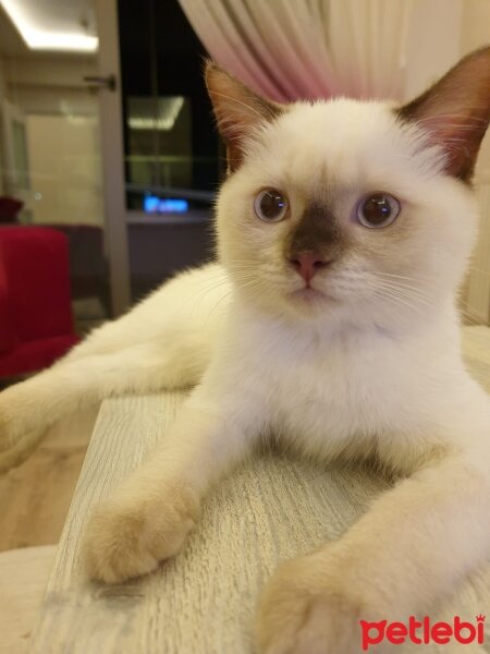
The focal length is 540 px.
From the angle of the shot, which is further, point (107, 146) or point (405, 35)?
point (107, 146)

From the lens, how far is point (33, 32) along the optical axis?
362 centimetres

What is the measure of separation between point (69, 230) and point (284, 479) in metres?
3.35

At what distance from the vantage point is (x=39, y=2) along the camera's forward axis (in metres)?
3.48

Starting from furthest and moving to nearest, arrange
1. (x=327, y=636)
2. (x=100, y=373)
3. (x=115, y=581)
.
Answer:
(x=100, y=373), (x=115, y=581), (x=327, y=636)

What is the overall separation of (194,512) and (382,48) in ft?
7.22

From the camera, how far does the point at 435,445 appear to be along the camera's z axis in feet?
2.49

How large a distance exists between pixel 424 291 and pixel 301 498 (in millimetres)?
342

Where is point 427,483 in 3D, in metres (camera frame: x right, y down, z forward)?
(0.23, 0.19, 0.67)

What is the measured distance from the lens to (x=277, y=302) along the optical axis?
0.80 meters

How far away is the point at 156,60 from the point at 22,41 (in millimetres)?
1092

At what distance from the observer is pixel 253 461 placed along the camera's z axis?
0.88 meters

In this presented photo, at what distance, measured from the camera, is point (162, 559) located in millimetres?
615

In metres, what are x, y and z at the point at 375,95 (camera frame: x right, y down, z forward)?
(0.55, -0.98, 2.29)

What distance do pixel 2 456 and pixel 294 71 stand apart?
204 centimetres

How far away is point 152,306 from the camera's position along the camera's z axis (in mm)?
1395

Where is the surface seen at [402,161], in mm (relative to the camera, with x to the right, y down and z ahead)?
(235, -246, 802)

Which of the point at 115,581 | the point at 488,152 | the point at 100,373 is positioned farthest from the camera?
the point at 488,152

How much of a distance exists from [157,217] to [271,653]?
4.36 m

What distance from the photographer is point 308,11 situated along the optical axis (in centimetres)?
235

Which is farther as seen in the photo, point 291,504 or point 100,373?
point 100,373

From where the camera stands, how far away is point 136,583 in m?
0.59
